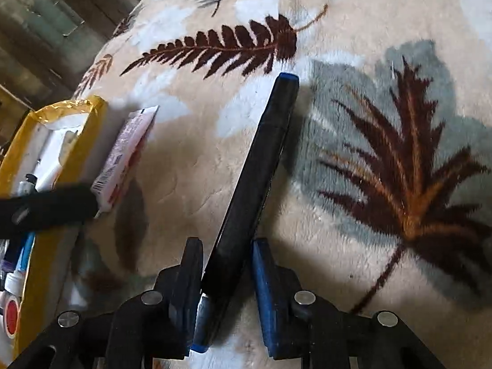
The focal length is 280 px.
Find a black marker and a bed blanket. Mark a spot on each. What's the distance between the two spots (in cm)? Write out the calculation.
Black marker: at (256, 166), depth ~ 12.5 cm
Bed blanket: at (385, 23), depth ~ 13.5 cm
Gap across the image ~ 13.0 cm
Depth gap = 13.5 - 12.5 = 1.0 cm
Total distance = sqrt(gap across the image**2 + depth gap**2) = sqrt(13.0**2 + 1.0**2) = 13.0 cm
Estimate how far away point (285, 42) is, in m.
0.17
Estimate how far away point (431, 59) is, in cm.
11.3
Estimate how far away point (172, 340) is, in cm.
6.6
